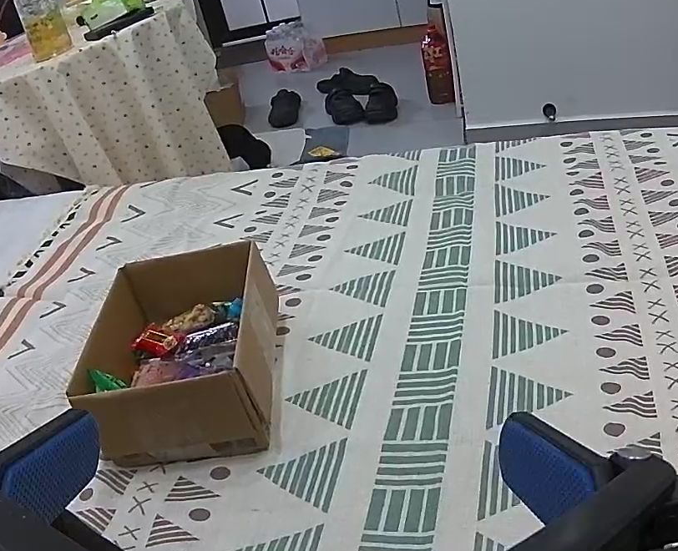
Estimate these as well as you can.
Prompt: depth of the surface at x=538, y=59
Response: Close to 1.730 m.

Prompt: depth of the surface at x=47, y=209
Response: Close to 1.082 m.

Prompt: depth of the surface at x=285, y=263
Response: Close to 0.768 m.

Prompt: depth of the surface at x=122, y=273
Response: Close to 0.636 m.

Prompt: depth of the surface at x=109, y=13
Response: Close to 1.114 m.

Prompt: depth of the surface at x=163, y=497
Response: Close to 0.496 m.

